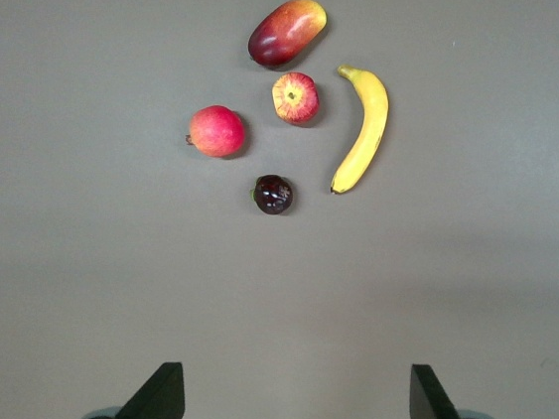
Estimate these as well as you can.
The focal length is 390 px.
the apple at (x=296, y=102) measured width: 63 mm
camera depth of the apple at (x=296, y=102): 541 mm
